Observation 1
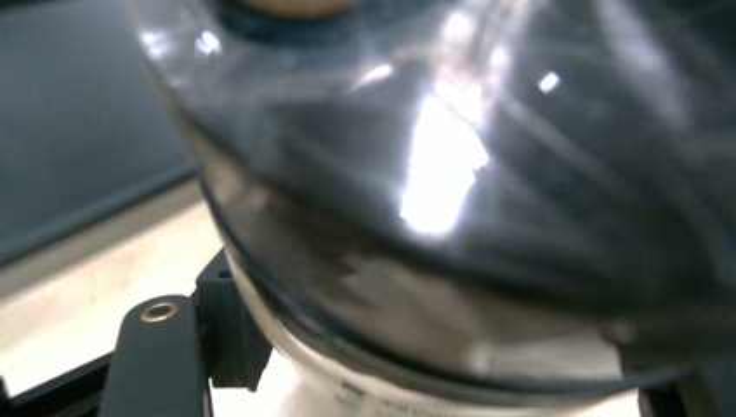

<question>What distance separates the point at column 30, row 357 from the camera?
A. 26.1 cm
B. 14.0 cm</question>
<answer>B</answer>
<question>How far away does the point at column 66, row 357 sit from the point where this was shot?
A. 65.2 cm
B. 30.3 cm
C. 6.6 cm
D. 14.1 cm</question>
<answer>D</answer>
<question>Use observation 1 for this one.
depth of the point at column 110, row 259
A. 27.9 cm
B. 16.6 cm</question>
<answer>B</answer>
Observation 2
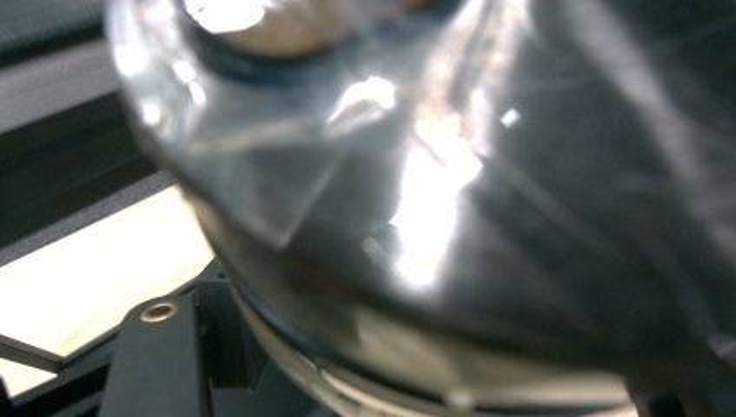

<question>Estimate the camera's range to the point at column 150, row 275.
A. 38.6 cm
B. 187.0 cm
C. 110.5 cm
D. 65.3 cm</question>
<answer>A</answer>
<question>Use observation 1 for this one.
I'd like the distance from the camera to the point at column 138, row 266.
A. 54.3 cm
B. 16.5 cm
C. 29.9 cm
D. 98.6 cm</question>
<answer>B</answer>
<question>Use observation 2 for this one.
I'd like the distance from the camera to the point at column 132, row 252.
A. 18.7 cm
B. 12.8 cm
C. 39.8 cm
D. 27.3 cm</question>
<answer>C</answer>
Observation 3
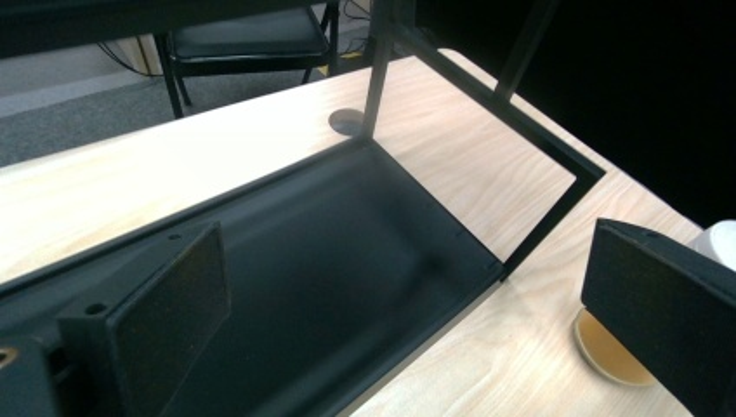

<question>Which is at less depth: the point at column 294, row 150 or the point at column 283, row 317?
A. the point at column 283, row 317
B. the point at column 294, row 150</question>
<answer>A</answer>
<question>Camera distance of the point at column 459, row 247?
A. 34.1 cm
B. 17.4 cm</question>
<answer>A</answer>
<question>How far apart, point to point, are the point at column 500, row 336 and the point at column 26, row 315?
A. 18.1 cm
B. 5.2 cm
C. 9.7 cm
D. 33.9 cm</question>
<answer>D</answer>
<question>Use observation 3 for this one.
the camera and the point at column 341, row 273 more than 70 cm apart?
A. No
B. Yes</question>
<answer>A</answer>
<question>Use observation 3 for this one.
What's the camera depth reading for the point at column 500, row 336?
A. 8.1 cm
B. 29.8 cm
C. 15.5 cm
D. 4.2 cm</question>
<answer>B</answer>
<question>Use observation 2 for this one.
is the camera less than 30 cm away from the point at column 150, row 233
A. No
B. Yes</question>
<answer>A</answer>
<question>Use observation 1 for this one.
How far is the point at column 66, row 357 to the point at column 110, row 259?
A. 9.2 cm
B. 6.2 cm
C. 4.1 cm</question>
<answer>C</answer>
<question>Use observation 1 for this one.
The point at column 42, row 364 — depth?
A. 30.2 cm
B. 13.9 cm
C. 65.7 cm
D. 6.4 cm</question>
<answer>B</answer>
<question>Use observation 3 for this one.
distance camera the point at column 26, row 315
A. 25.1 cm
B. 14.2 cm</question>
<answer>A</answer>
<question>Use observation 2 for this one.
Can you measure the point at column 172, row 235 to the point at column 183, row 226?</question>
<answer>1.4 cm.</answer>
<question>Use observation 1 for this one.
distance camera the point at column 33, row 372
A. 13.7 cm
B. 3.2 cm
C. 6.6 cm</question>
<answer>A</answer>
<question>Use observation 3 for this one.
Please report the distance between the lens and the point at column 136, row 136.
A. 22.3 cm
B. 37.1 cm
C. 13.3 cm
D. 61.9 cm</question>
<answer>B</answer>
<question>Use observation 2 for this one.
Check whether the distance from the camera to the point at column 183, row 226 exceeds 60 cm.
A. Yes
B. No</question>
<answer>B</answer>
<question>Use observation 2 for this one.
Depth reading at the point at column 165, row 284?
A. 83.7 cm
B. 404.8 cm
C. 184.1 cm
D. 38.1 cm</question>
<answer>D</answer>
